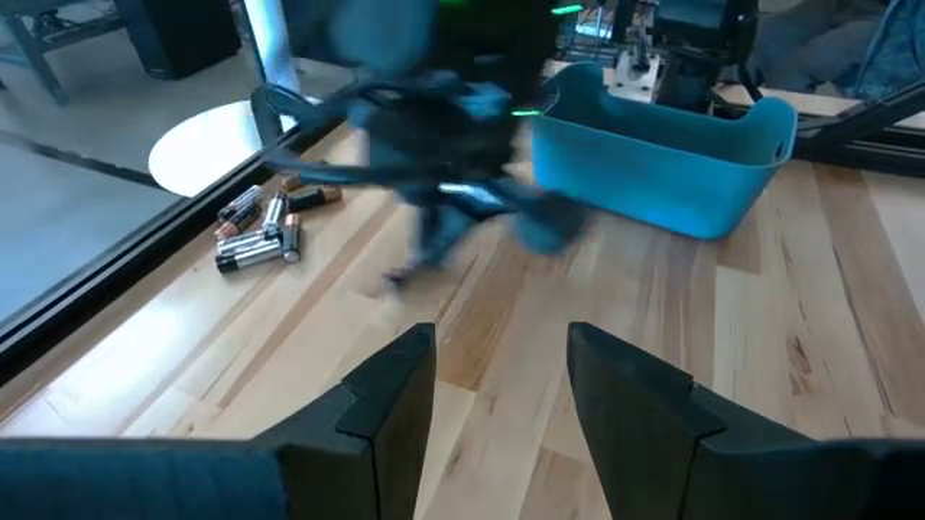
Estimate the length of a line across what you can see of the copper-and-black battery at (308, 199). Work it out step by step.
True span ≈ 4.5 cm
Opposite edges: (289, 205), (339, 190)
Apparent span = √((339 − 289)² + (205 − 190)²) = 52 px
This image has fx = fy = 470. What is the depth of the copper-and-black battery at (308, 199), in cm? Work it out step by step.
Depth = focal length × true span ÷ apparent span = 470 × 4.5 ÷ 52 = 40.7 cm
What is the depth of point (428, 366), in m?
0.090
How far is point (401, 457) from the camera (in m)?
0.072
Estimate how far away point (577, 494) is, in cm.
23.8
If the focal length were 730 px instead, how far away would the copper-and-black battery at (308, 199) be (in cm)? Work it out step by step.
Depth = focal length × true span ÷ apparent span = 730 × 4.5 ÷ 52 = 63.2 cm
